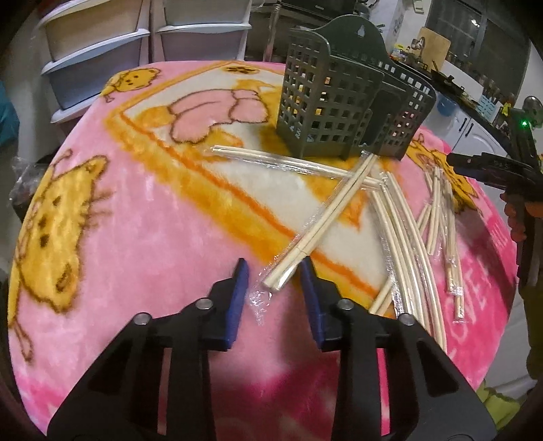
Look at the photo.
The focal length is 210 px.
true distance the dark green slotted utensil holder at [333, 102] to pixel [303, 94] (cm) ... 3
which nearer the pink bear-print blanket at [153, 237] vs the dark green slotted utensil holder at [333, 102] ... pink bear-print blanket
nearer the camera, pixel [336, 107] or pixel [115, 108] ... pixel [336, 107]
